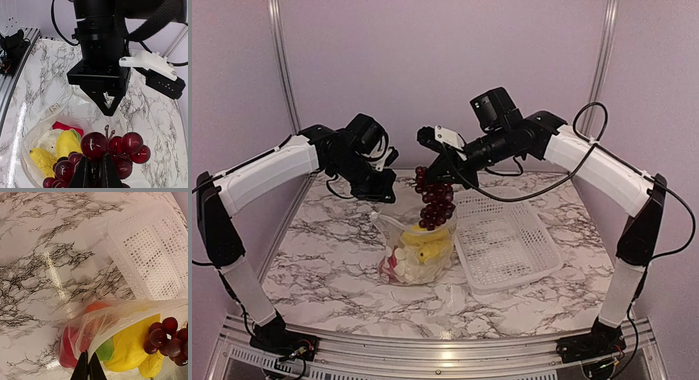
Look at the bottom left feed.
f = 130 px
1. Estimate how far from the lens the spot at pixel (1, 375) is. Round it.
~0.21 metres
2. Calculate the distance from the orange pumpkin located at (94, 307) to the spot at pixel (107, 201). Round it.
~0.31 metres
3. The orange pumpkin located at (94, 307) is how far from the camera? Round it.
~0.28 metres
